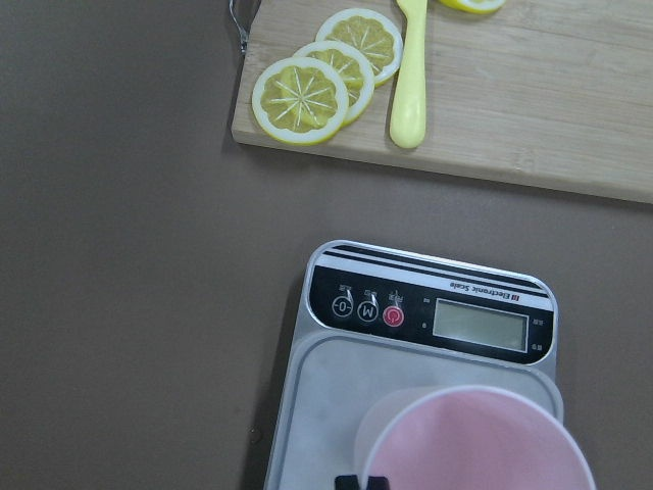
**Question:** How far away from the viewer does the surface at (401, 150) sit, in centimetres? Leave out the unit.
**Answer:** 29.7

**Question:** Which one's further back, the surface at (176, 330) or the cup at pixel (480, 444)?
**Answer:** surface at (176, 330)

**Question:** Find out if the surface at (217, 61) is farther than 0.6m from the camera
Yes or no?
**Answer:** No.

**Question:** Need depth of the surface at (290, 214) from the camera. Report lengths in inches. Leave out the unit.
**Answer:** 11.7

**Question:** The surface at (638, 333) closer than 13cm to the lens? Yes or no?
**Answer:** No.

